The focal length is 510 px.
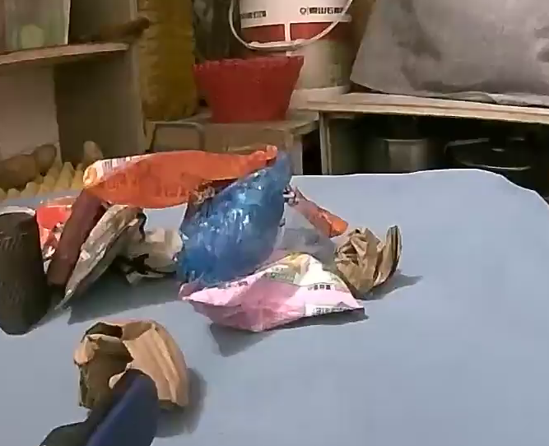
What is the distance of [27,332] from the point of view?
0.329 m

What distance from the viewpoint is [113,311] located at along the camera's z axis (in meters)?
0.349

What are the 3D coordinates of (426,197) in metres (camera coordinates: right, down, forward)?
(0.164, -0.028, 0.533)

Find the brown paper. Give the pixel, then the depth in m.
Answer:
(133,355), 0.235 m

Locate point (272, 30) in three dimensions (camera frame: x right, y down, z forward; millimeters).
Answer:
(-16, -437, 1100)

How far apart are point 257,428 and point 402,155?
843 mm

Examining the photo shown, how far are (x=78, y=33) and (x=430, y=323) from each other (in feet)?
3.201

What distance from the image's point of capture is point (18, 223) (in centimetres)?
34.0

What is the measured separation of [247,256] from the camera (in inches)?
12.58

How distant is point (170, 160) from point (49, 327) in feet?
0.480

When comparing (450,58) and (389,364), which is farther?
(450,58)

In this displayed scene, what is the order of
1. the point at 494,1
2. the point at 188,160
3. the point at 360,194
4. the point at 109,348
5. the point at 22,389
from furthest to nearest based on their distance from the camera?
the point at 494,1
the point at 360,194
the point at 188,160
the point at 22,389
the point at 109,348

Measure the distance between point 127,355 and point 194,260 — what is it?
0.304 feet

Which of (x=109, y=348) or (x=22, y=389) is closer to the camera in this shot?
(x=109, y=348)

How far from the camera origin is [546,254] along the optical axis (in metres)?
0.366

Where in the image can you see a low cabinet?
[520, 128]

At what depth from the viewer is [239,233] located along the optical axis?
31.3 cm

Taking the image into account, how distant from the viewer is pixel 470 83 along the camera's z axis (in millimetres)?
897

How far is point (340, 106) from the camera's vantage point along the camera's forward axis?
91.3cm
